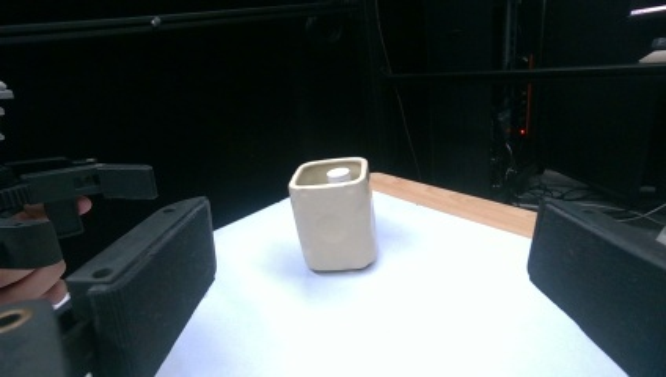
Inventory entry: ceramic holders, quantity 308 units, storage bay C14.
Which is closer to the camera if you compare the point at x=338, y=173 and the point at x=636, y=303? point at x=636, y=303
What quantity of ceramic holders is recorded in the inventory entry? The recorded quantity is 308 units.
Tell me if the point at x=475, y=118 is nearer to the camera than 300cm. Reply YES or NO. YES.
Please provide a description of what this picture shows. A cream-coloured, square-sided container with a white-topped object inside stands on a white surface, framed by dark gripper jaws against a dark background.
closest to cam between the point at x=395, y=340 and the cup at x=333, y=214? point at x=395, y=340
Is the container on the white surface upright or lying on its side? The container is standing upright.
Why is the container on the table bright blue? The container is not bright blue; it is cream-coloured.
